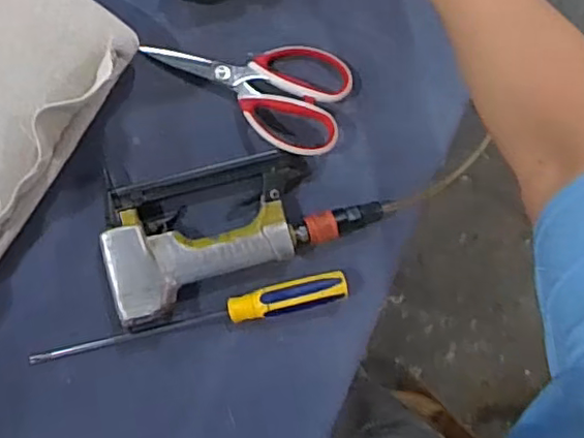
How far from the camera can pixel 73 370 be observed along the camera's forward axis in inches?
23.14

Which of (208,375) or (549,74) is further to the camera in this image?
(208,375)

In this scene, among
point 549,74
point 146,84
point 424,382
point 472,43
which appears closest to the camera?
point 549,74

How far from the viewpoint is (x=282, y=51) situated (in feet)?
1.913

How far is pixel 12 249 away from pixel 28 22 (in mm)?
201

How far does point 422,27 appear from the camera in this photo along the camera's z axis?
0.620m

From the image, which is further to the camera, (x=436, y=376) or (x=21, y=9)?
(x=436, y=376)

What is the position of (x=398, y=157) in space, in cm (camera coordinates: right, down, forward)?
(10.5, -6.1, 62.5)

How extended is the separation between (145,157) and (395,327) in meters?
0.923

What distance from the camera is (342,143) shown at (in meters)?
0.609

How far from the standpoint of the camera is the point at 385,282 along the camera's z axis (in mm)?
632

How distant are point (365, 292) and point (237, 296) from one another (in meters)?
0.130

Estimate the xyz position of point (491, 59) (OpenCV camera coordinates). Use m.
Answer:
(0.142, -0.113, 0.451)

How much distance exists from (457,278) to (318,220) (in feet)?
3.018

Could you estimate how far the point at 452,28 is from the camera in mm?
485

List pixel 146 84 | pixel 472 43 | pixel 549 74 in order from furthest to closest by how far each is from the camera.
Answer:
pixel 146 84 > pixel 472 43 > pixel 549 74

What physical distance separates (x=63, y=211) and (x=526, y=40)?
1.341 feet

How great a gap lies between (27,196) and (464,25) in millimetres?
378

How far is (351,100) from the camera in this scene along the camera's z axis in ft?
1.995

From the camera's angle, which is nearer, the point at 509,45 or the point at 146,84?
the point at 509,45

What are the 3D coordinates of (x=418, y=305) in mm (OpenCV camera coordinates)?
(291, 199, 1471)

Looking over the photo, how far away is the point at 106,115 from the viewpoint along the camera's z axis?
569mm

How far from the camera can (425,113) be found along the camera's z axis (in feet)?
2.070
